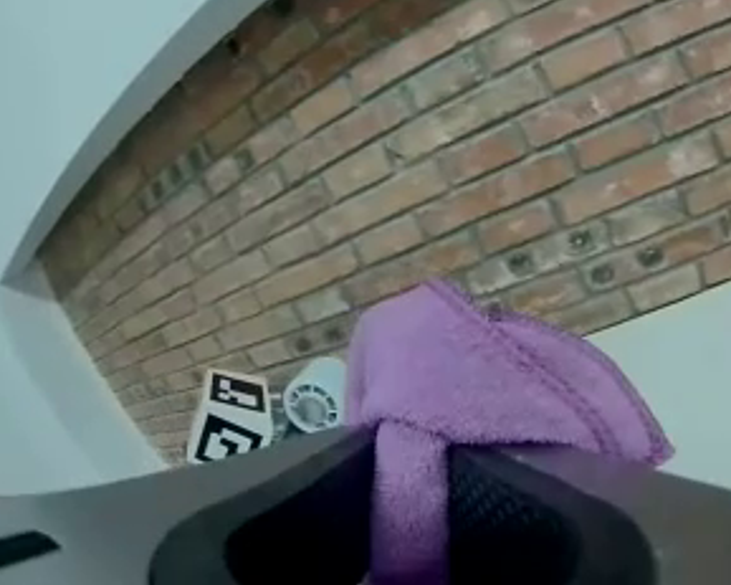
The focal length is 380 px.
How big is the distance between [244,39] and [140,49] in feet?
0.562

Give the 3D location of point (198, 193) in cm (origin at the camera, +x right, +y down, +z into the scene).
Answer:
(-33.1, -18.6, 71.1)

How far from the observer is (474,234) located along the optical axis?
553 mm

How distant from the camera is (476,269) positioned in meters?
0.575

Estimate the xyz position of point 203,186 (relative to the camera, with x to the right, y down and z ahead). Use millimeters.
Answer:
(-316, -198, 699)

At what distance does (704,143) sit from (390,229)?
0.483 meters

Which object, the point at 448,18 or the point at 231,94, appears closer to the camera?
the point at 448,18

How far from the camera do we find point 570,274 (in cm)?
52.5

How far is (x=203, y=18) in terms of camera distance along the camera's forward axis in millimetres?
428

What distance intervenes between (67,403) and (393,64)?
4.410ft

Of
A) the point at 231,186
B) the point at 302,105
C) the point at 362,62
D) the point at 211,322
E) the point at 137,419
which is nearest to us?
the point at 362,62

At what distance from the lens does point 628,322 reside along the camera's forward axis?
518 mm

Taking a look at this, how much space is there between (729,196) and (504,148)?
342 mm

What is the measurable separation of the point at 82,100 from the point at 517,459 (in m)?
0.784

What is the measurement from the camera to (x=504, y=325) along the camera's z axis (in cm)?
9.7

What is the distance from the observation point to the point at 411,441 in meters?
0.095

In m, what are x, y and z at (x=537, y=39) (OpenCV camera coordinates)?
(0.224, -0.331, 0.405)

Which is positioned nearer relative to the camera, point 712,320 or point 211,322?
point 712,320

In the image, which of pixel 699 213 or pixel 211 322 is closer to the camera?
pixel 699 213

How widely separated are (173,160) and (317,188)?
332mm

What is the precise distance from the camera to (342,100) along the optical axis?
0.535 metres

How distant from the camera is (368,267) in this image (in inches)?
25.28

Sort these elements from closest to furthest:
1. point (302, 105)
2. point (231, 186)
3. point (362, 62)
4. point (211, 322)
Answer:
1. point (362, 62)
2. point (302, 105)
3. point (231, 186)
4. point (211, 322)
